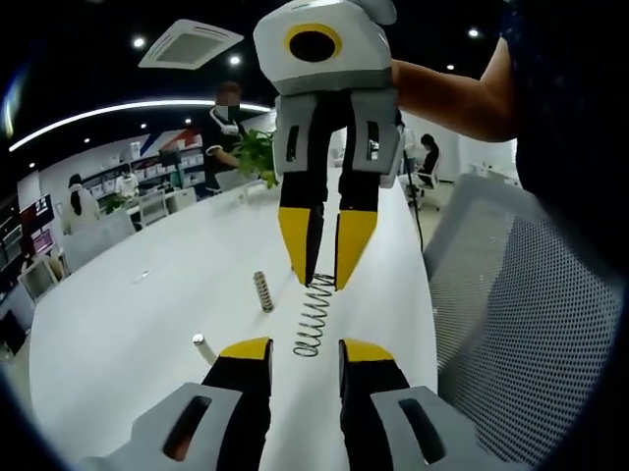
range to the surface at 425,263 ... 0.344 meters.
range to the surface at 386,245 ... 0.393 meters.
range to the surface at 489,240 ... 0.200 meters.
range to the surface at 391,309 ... 0.238 meters.
